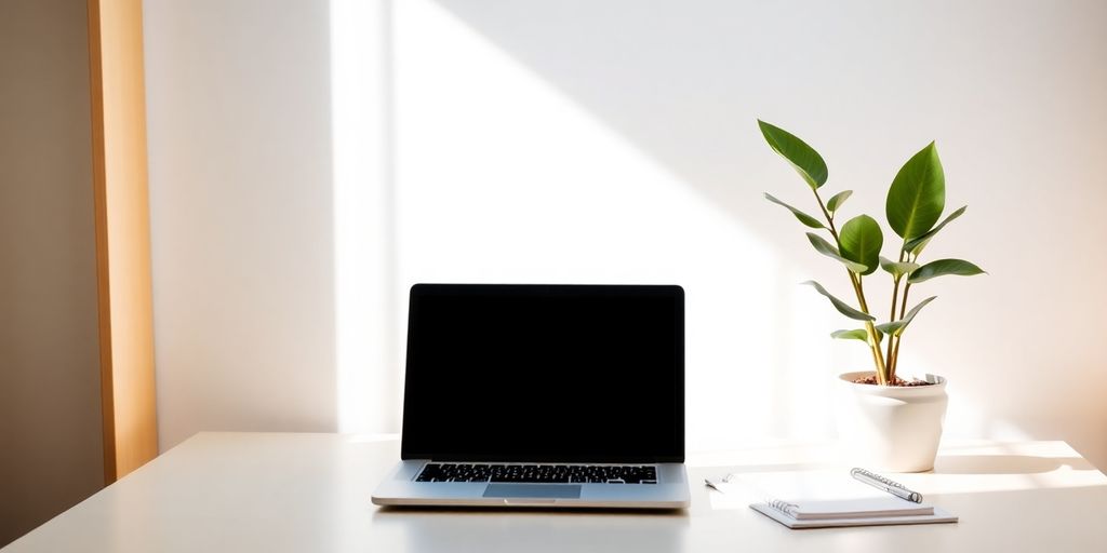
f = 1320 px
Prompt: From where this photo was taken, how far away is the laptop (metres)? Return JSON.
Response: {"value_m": 1.52}

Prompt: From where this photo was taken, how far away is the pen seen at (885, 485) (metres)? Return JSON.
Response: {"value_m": 1.42}

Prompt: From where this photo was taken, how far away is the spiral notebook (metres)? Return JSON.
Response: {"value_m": 1.37}

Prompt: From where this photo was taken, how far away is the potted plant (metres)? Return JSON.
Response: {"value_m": 1.50}

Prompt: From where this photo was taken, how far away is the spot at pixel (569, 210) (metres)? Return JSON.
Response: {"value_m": 1.71}

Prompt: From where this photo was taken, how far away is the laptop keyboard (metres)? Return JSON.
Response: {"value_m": 1.46}

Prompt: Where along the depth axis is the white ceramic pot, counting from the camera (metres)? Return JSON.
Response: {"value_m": 1.49}

